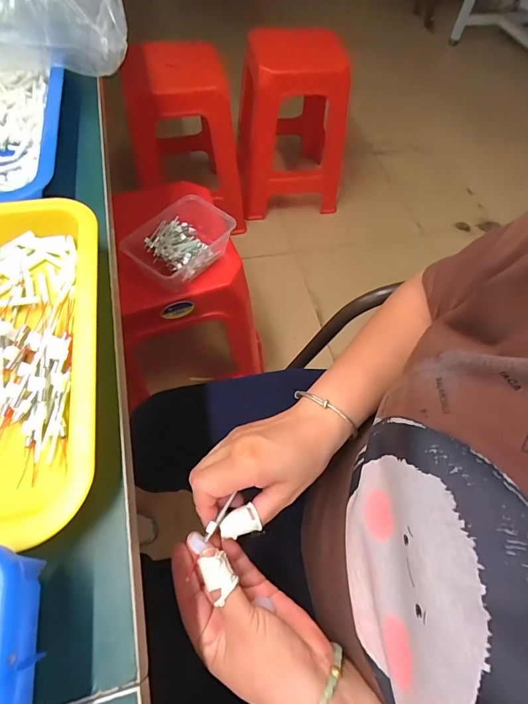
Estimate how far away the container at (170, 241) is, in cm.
63.7
